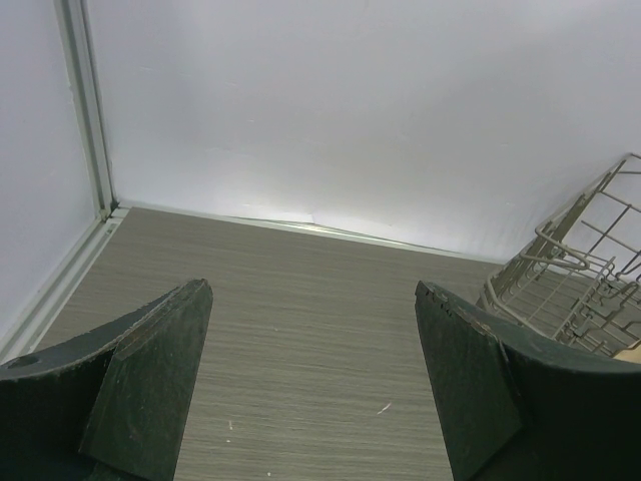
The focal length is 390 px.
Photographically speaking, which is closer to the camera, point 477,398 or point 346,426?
point 477,398

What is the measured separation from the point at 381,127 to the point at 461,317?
22.86 inches

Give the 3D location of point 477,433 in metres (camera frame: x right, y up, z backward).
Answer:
(0.037, -0.046, -0.093)

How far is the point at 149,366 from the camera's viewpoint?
94 millimetres

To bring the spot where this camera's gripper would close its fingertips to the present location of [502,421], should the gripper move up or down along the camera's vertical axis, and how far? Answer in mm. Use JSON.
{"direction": "down", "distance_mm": 19}

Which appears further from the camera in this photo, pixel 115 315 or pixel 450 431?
pixel 115 315

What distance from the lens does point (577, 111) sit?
2.034 feet

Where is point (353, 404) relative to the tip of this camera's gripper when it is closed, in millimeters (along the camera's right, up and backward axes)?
(42, -180, -332)

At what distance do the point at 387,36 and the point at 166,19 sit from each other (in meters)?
0.31

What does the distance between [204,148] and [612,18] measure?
633 millimetres

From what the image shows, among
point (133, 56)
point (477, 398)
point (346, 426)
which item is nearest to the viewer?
point (477, 398)

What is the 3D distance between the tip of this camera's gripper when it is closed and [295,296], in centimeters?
46.0

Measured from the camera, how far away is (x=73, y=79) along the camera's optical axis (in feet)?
1.86

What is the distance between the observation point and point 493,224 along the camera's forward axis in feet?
2.51

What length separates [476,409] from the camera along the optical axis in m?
0.09

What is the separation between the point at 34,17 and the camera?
47.7 cm

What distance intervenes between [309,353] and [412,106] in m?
0.41

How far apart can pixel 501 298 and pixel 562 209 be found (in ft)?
0.67

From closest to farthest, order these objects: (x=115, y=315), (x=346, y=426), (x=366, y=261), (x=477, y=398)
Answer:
(x=477, y=398) → (x=346, y=426) → (x=115, y=315) → (x=366, y=261)

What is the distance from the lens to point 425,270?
710 millimetres

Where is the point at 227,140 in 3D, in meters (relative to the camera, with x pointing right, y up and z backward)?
(-0.158, 0.172, -0.660)

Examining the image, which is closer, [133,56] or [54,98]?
[54,98]

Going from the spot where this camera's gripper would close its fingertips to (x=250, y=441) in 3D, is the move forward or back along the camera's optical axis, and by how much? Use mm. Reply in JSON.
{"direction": "forward", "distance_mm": 275}

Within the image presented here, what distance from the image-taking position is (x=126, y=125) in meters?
0.65

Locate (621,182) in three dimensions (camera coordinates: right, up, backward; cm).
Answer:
(54.1, 10.8, -70.1)

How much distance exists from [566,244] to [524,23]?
17.59 inches

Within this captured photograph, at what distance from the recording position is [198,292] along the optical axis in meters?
0.13
